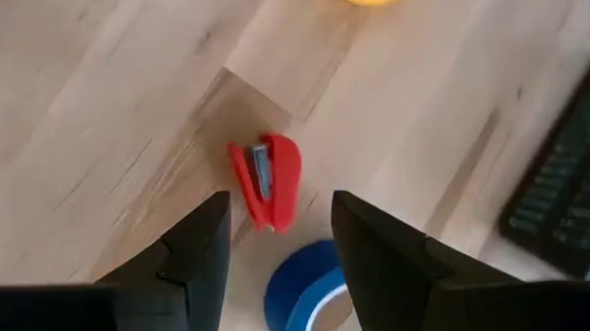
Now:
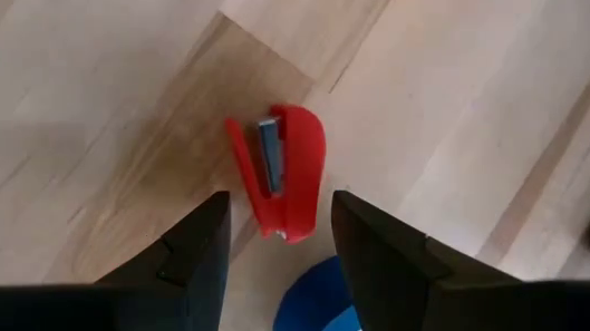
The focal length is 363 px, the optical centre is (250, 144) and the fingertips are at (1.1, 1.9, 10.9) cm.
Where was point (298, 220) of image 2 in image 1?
[282, 217]
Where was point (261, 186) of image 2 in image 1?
[256, 193]
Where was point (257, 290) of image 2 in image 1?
[251, 274]
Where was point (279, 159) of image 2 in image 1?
[268, 174]
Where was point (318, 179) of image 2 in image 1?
[296, 188]
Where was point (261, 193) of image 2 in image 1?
[256, 198]
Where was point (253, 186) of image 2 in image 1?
[250, 193]
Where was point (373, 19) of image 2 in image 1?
[333, 69]
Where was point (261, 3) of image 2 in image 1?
[254, 61]
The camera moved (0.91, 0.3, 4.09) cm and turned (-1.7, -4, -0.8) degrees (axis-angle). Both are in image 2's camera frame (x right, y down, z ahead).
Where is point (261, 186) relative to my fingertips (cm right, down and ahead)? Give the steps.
In image 1: (256, 193)
Lens distortion: small
Without the rotation = (256, 193) rotated by (1.7, 4, 0.8) degrees = (281, 182)
Disparity in x = 281 − 261 = 20 px
Pixels from centre = 281 − 250 = 31 px
Depth = (focal length × move right − pixels from centre × move ahead) / disparity = (363 × 0.91 − 31 × 4.09) / 20 = (330.33 − 126.79) / 20 = 203.54 / 20 = 10.2 cm
Right of the camera = (x − centre x) × depth / focal length = (261 − 250) × 10.2 / 363 = 0.3 cm
Down from the camera = (y − centre y) × depth / focal length = (186 − 144) × 10.2 / 363 = 1.2 cm
Offset = (right, down, depth) − fingertips = (0.3, 1.2, 10.2) − (1.1, 1.9, 10.9) = (-0.8, -0.7, -0.7) cm
Would closing now pinch that exact spot? yes
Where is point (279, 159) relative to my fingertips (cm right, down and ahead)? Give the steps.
In image 1: (268, 174)
Lens distortion: small
Without the rotation = (268, 174) rotated by (1.7, 4, 0.8) degrees = (293, 164)
Disparity in x = 293 − 279 = 14 px
Pixels from centre = 293 − 250 = 43 px
Depth = (focal length × move right − pixels from centre × move ahead) / disparity = (363 × 0.91 − 43 × 4.09) / 14 = (330.33 − 175.87) / 14 = 154.46 / 14 = 11.0 cm
Right of the camera = (x − centre x) × depth / focal length = (279 − 250) × 11.0 / 363 = 0.9 cm
Down from the camera = (y − centre y) × depth / focal length = (159 − 144) × 11.0 / 363 = 0.5 cm
Offset = (right, down, depth) − fingertips = (0.9, 0.5, 11.0) − (1.1, 1.9, 10.9) = (-0.2, -1.4, 0.1) cm
Would closing now pinch that exact spot? maybe
